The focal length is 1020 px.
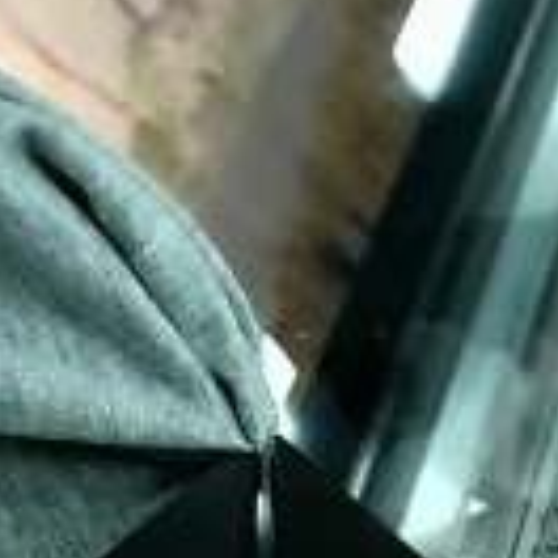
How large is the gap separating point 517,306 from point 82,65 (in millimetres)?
270

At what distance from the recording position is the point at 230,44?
40.6 centimetres

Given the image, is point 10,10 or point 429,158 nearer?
point 10,10

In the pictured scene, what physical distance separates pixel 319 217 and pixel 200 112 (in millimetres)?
76

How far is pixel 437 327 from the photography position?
0.496 m

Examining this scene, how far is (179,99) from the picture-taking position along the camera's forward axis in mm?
387

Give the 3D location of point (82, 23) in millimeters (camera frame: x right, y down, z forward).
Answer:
(-69, -89, 357)

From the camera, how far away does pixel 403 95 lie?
0.483 m

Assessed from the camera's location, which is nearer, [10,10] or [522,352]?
[10,10]

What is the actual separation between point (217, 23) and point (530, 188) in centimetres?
21.4

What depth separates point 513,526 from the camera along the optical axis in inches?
20.09

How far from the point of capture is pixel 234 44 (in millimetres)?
408

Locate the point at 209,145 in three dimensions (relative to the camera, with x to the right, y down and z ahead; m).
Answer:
(-0.027, -0.052, 0.398)

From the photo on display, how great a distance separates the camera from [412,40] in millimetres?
489

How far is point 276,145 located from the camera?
42.3cm

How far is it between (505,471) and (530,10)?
25.3 cm

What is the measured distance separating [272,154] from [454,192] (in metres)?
0.128

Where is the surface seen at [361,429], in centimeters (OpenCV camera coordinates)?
(3.7, 6.8, 45.7)

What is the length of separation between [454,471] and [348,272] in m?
0.109

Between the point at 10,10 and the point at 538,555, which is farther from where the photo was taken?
the point at 538,555

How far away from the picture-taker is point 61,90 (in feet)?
1.150
